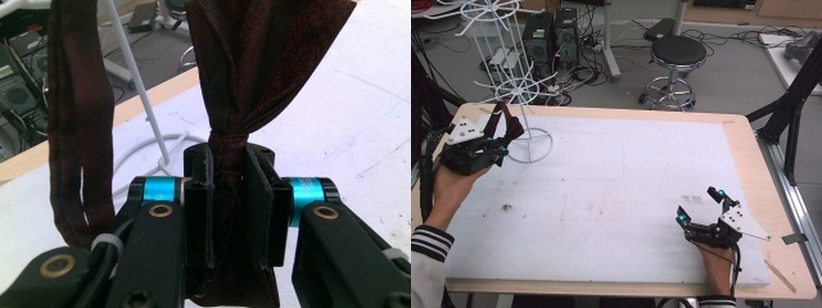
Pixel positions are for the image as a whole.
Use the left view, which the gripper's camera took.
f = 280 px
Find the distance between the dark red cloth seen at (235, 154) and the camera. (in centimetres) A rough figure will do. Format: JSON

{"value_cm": 10}

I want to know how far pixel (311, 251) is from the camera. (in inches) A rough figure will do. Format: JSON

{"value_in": 3}

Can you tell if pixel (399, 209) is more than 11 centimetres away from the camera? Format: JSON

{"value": true}

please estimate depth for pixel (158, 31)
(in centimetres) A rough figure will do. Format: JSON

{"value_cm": 209}

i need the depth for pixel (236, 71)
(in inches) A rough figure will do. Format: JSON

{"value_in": 3}

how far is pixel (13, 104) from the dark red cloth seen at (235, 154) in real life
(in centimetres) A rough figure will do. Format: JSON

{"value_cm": 141}

